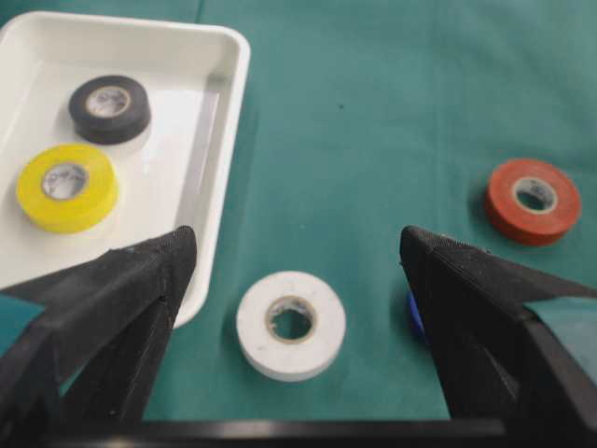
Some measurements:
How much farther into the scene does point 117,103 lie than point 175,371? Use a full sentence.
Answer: The range offset of point 117,103 beyond point 175,371 is 4.0 in.
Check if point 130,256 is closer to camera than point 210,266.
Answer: yes
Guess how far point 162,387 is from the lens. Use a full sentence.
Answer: Point 162,387 appears at a camera distance of 15.8 in.
